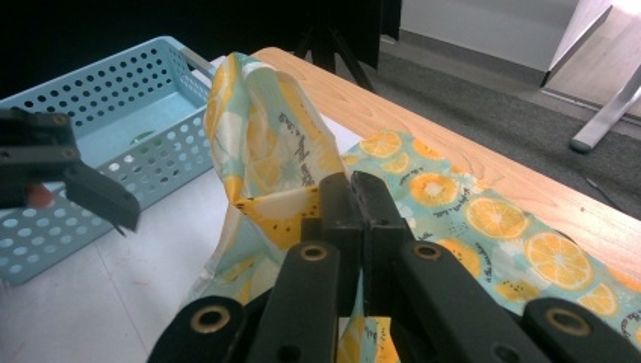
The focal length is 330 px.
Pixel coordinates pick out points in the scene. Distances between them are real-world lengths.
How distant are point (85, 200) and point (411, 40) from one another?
1.876 metres

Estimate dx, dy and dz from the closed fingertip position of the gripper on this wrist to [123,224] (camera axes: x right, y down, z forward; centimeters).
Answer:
(-11.4, 1.7, 6.3)

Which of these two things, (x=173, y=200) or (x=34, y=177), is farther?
(x=173, y=200)

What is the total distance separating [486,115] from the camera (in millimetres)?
1359

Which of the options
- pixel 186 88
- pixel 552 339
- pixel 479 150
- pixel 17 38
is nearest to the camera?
pixel 552 339

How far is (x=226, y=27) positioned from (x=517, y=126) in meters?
1.170

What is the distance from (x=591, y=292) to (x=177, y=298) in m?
0.342

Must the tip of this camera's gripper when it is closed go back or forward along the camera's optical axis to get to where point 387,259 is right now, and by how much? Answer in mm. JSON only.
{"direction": "back", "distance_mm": 35}

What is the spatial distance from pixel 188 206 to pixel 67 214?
106mm

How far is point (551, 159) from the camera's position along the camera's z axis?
117.1cm

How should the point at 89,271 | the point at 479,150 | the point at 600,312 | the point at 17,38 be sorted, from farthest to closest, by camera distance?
the point at 17,38
the point at 479,150
the point at 89,271
the point at 600,312

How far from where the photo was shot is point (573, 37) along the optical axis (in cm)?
140.3

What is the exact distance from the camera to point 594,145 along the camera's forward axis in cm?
118.4

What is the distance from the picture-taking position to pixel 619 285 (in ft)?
0.845

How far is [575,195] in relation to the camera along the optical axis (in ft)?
1.118

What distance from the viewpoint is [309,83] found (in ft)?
1.707

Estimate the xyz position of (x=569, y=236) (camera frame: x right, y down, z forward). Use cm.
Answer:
(23.8, 5.3, 31.2)

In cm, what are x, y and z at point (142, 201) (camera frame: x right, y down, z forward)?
(-19.0, 2.2, 35.1)

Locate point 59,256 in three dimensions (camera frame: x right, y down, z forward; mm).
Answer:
(-256, 74, 321)

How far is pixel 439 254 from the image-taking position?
0.233ft

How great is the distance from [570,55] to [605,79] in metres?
0.188

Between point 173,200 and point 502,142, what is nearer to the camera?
point 173,200

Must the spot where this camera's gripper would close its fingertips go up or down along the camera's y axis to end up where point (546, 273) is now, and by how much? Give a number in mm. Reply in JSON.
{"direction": "down", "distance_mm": 68}

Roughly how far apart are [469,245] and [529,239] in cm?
5.0

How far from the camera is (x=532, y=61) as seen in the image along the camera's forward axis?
1.408 meters

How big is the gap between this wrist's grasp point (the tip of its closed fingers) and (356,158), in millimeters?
264

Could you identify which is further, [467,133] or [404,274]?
[467,133]
